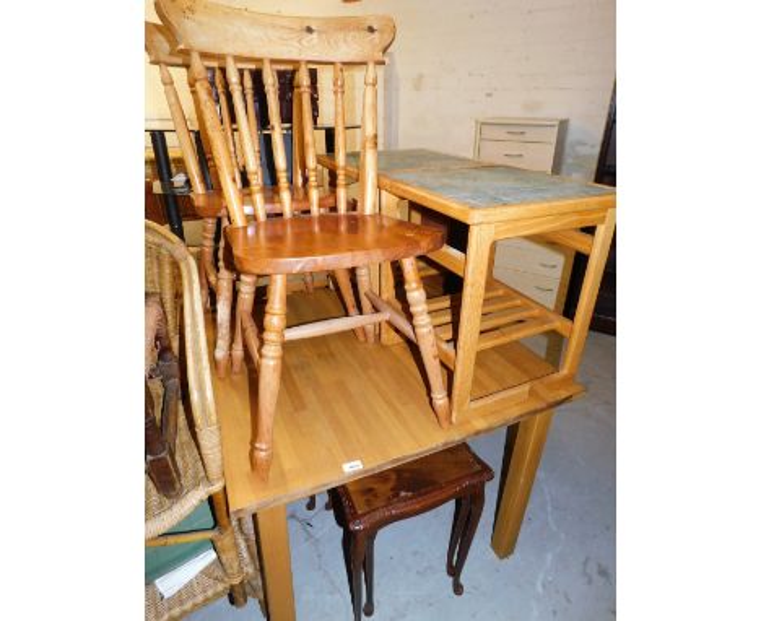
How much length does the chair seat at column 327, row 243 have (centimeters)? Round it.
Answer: 42cm
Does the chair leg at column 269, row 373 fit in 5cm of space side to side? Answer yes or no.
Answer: Yes
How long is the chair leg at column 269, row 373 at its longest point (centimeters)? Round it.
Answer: 40cm
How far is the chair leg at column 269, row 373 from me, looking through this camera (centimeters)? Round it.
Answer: 96cm
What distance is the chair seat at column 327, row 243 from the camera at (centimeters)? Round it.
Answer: 99cm
